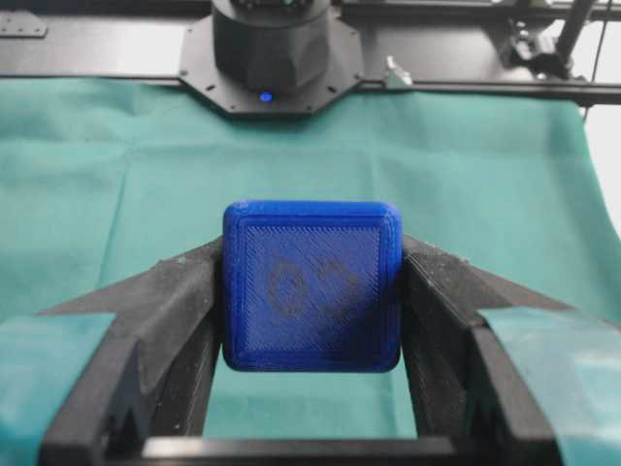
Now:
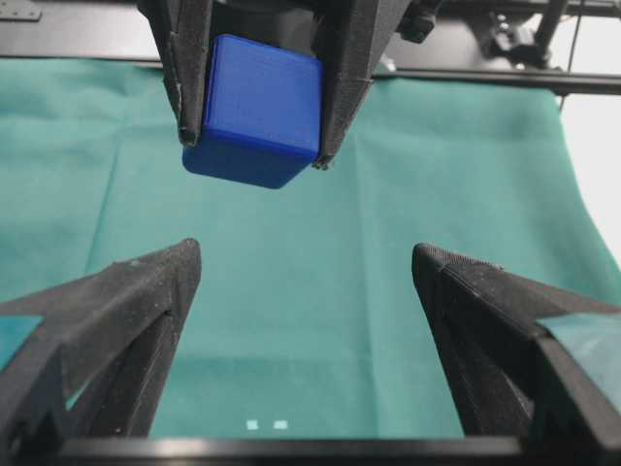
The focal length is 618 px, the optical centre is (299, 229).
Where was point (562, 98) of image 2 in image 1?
[585, 110]
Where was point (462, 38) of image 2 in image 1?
[480, 47]
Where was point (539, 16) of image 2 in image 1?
[561, 22]
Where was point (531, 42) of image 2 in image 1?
[552, 50]
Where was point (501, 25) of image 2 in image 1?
[520, 33]
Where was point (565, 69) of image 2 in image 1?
[589, 78]
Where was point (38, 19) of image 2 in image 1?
[44, 36]
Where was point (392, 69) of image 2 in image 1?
[408, 83]
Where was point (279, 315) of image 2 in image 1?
hidden
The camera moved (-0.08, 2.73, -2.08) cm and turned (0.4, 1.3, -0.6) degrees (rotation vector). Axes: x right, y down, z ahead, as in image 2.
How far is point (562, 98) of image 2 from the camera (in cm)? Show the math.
Same point in image 1: (585, 110)
Lens distortion: small
Without the rotation = (585, 110) rotated by (-0.4, -1.3, 0.6) degrees = (569, 119)
Parallax in y = 119 - 98 = 21 px
Pixels from centre = 119 - 229 = -110 px
Depth = (focal length × move down - pixels from centre × move ahead) / parallax = (618 × 2.73 - (-110) × (-2.08)) / 21 = (1687.14 - 228.8) / 21 = 1458.34 / 21 = 69.4 cm
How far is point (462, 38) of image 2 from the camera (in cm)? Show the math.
Same point in image 1: (480, 47)
Lens distortion: small
Without the rotation = (480, 47) rotated by (-0.4, -1.3, 0.6) degrees = (466, 55)
Parallax in y = 55 - 38 = 17 px
Pixels from centre = 55 - 229 = -174 px
Depth = (focal length × move down - pixels from centre × move ahead) / parallax = (618 × 2.73 - (-174) × (-2.08)) / 17 = (1687.14 - 361.92) / 17 = 1325.22 / 17 = 78.0 cm
